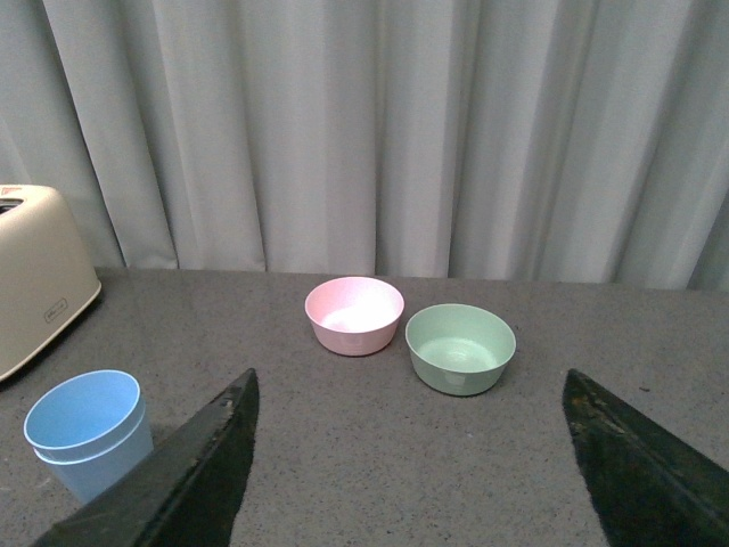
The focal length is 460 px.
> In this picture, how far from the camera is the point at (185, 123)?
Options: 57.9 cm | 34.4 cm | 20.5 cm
57.9 cm
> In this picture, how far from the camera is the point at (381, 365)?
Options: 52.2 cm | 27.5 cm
52.2 cm
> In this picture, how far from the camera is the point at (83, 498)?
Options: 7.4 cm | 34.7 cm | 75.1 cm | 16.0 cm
34.7 cm
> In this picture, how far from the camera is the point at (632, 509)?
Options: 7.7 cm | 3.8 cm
7.7 cm
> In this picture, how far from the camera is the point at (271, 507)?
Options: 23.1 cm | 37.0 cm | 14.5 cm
37.0 cm
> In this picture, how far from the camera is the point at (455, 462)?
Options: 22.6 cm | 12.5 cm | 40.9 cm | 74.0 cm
40.9 cm
